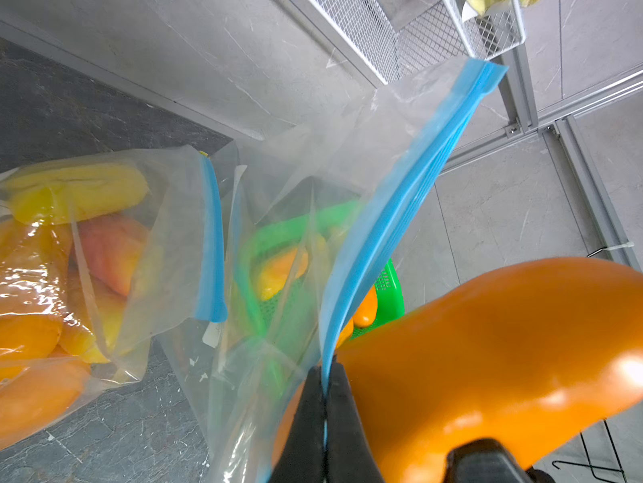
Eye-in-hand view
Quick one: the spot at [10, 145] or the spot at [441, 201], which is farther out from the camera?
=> The spot at [441, 201].
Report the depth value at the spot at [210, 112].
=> Around 462 mm.
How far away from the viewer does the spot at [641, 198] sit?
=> Around 486 mm.
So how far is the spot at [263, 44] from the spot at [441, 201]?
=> Around 578 mm.
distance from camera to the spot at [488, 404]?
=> Around 74 mm.
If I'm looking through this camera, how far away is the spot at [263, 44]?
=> Around 364 mm.
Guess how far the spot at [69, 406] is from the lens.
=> Around 225 mm.
